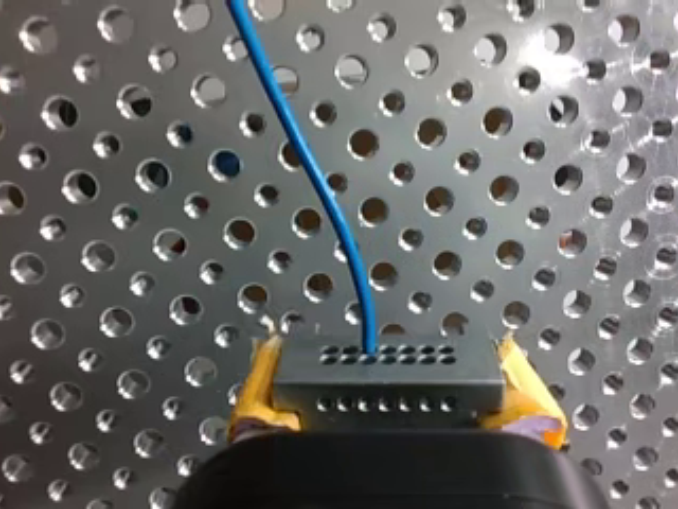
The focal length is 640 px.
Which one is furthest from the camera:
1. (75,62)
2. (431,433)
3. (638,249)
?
(638,249)

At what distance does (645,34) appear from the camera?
0.607 feet

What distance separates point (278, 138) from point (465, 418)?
10.1 centimetres

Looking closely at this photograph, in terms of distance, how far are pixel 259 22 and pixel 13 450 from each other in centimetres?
14.8

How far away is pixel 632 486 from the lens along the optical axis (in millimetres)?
218

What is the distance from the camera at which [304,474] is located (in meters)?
0.083

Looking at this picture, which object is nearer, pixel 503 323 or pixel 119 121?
pixel 119 121

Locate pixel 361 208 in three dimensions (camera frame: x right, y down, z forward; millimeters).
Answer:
(7, -14, 192)

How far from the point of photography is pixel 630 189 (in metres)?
0.194

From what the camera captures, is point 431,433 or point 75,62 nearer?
point 431,433

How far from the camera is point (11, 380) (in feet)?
0.643

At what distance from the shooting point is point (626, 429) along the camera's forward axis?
0.699ft

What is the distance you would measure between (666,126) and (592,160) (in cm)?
2.6

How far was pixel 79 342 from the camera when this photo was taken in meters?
0.195

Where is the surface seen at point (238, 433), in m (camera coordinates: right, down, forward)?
(-0.019, 0.034, 0.121)

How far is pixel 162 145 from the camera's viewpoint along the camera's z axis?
0.184 m

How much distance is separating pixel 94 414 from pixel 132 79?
0.330 feet

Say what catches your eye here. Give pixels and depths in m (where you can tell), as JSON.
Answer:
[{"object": "dark multi-pin connector", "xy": [386, 372], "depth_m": 0.121}, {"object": "blue cable", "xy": [318, 185]}]
